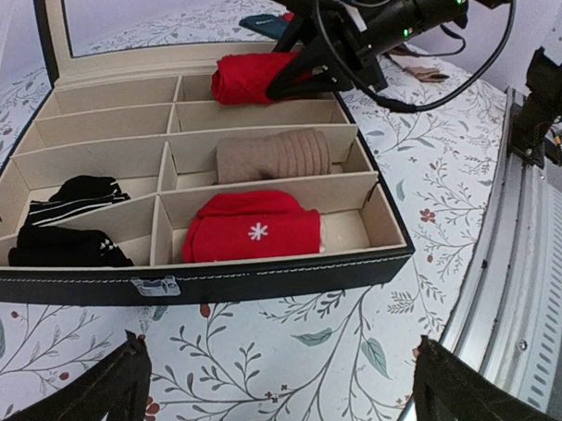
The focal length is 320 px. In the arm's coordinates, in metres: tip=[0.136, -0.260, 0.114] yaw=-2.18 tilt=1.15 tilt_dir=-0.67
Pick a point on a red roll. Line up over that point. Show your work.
Red roll: at (255, 234)
Spot straight below the gripper: (261, 393)
Error right in the image ≈ -0.008 m
Error up in the image ≈ 0.091 m
Image right, in the arm's axes = (cos(yaw), sin(yaw)) = (cos(-2.18), sin(-2.18)) = (-0.572, -0.820)
Image up, in the arm's axes = (-sin(yaw), cos(yaw)) = (0.820, -0.572)
Move = error right * image right + error up * image up = -0.008 * (-0.572, -0.820) + 0.091 * (0.820, -0.572) = (0.079, -0.045) m
Target = tip + move = (0.136, -0.260) + (0.079, -0.045) = (0.215, -0.305) m
Distance to move = sqrt(0.079^2 + (-0.045)^2) = 0.091 m
Lined up before the move (within 0.02 m)? 0.091 >= 0.02, so no
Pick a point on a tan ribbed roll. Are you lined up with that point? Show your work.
Tan ribbed roll: at (273, 155)
Spot straight below the gripper: (261, 393)
Error right in the image ≈ 0.002 m
Error up in the image ≈ 0.151 m
Image right, in the arm's axes = (cos(yaw), sin(yaw)) = (cos(-2.18), sin(-2.18)) = (-0.572, -0.820)
Image up, in the arm's axes = (-sin(yaw), cos(yaw)) = (0.820, -0.572)
Move = error right * image right + error up * image up = 0.002 * (-0.572, -0.820) + 0.151 * (0.820, -0.572) = (0.123, -0.088) m
Target = tip + move = (0.136, -0.260) + (0.123, -0.088) = (0.259, -0.348) m
Distance to move = sqrt(0.123^2 + (-0.088)^2) = 0.151 m
Lined up (within 0.02 m)? 0.151 >= 0.02, so no
